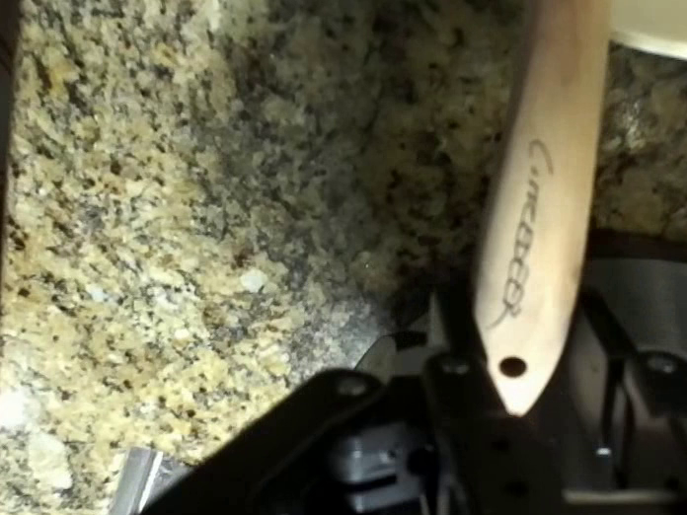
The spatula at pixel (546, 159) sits 14 cm from the camera.
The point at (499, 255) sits 15 cm from the camera.
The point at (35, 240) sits 39 cm from the camera.
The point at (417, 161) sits 32 cm from the camera.
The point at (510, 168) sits 15 cm from the camera.
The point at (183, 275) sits 39 cm from the camera.
